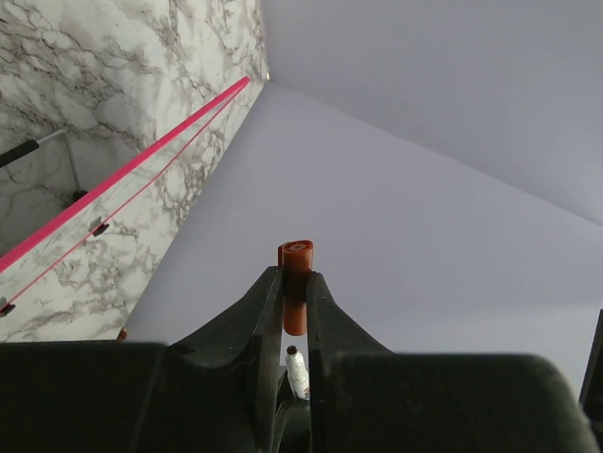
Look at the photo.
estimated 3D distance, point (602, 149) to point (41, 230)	882 mm
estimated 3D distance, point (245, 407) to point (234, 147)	938 mm
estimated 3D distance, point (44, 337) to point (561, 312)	1017 mm
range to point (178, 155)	726 mm
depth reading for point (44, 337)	580 mm
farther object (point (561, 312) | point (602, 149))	Point (561, 312)
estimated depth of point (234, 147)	964 mm
